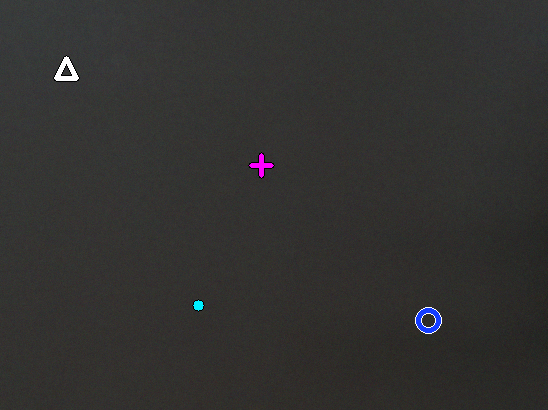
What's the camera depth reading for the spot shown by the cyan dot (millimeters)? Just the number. 649
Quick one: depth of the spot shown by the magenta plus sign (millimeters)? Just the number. 637
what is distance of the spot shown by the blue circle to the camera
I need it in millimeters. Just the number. 659
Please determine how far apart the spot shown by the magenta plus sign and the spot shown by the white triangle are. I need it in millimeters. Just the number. 167
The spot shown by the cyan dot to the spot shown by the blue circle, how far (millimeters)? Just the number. 183
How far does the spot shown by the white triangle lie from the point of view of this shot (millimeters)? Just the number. 621
